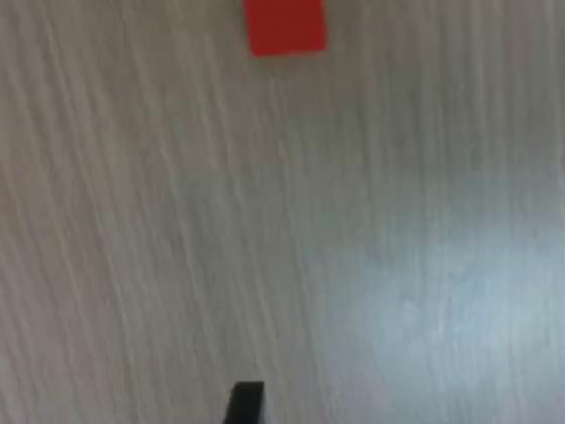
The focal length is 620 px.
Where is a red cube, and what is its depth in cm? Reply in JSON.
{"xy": [281, 1], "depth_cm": 19.5}
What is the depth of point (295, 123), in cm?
23.1
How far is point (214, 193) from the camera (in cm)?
23.7
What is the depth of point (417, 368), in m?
0.260
